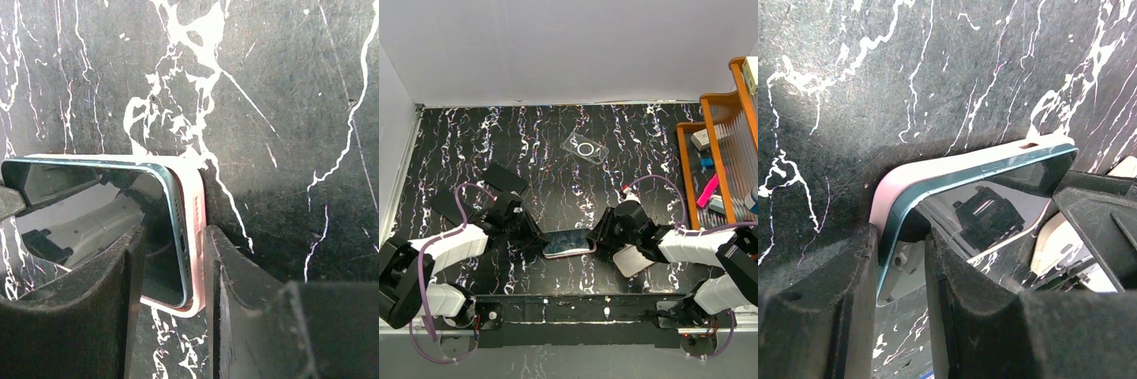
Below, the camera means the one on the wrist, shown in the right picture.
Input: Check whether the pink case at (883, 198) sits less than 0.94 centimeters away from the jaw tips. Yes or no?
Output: No.
